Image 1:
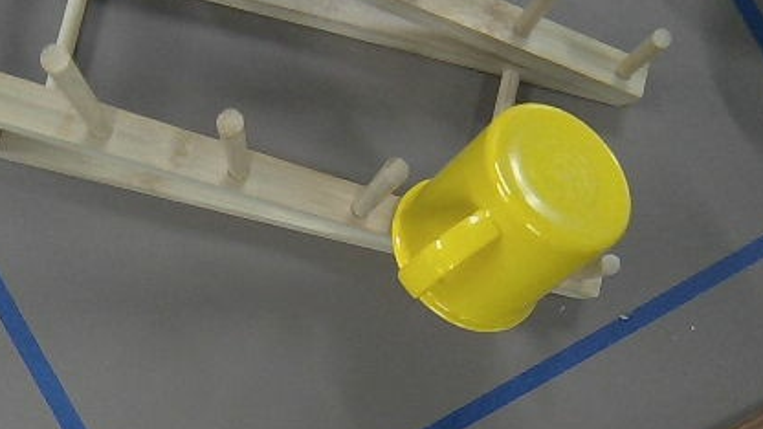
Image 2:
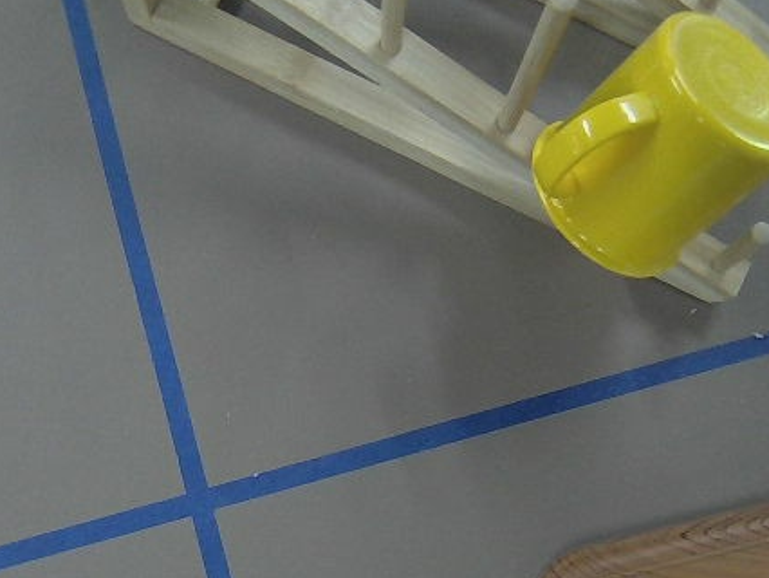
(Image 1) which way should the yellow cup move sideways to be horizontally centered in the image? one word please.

left

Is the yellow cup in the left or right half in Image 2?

right

